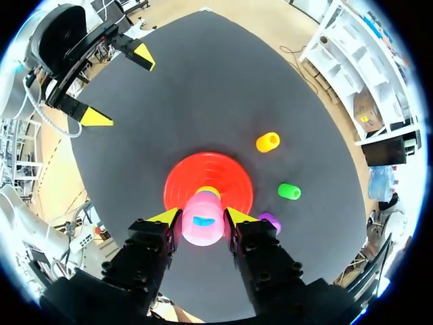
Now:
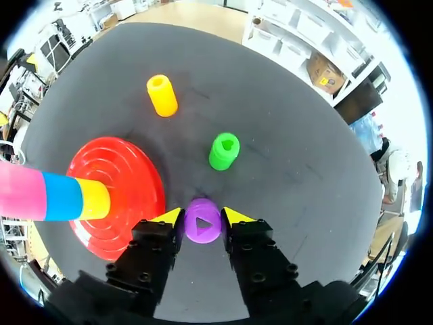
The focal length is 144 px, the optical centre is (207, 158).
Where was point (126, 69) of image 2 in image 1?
[230, 85]
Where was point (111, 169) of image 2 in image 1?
[225, 184]
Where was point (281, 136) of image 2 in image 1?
[318, 186]
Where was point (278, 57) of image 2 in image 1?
[332, 78]
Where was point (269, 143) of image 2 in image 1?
[310, 189]
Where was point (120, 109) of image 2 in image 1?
[228, 130]
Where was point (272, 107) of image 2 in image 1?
[321, 166]
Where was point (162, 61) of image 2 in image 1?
[264, 95]
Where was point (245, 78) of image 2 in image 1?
[315, 137]
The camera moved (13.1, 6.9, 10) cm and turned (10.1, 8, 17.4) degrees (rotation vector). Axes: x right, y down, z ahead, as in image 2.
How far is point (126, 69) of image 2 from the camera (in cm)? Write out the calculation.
Same point in image 1: (230, 85)
Lens distortion: too large to triangulate
Depth by eye ≈ 21.2 cm
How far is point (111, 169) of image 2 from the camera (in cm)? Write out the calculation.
Same point in image 1: (225, 184)
Lens distortion: too large to triangulate
Depth by eye ≈ 14.2 cm
